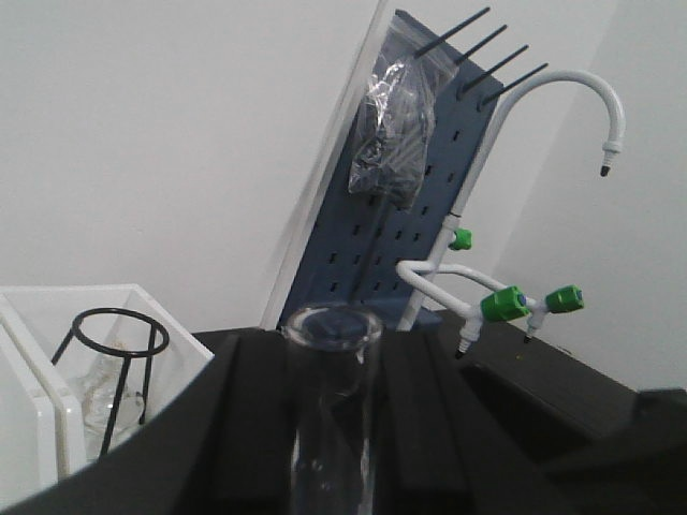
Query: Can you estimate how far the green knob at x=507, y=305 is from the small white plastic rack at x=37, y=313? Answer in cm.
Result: ~53.0 centimeters
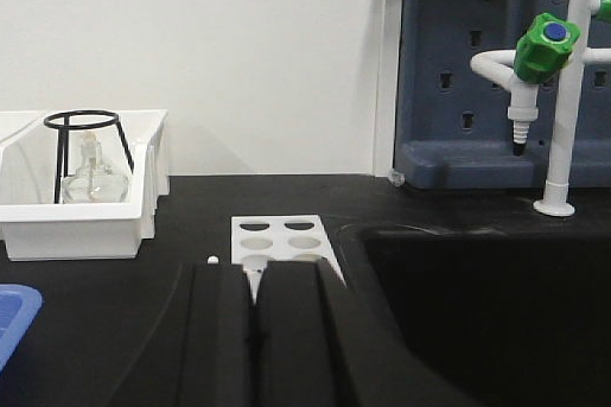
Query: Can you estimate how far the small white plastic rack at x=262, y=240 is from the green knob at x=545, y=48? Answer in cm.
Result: ~26.7 centimeters
